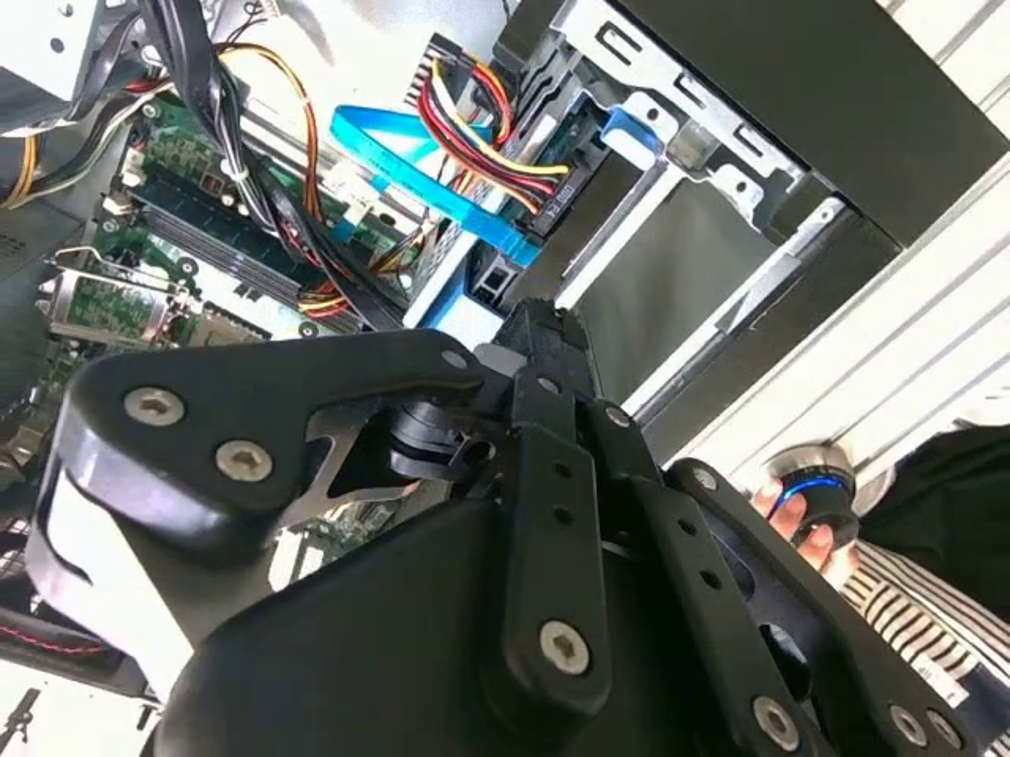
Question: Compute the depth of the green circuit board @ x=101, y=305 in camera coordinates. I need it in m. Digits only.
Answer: 0.368

